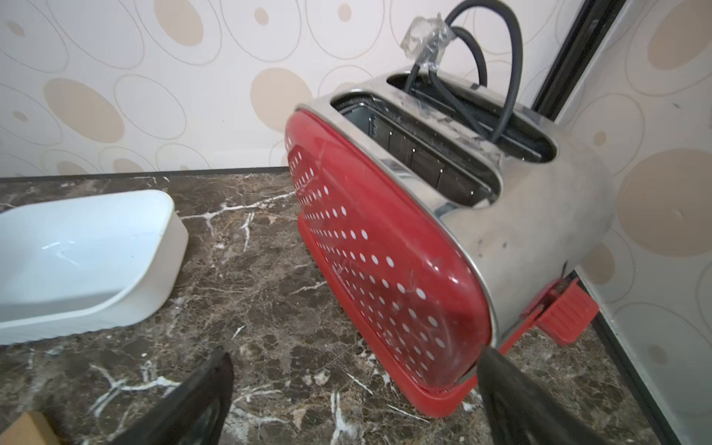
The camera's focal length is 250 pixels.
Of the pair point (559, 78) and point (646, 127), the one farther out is point (559, 78).
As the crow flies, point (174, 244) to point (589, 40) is 590 millimetres.
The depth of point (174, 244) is 323 millimetres.
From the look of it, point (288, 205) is 407 millimetres from the camera.
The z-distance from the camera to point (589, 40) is 321 millimetres.
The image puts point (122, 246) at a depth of 360 millimetres.
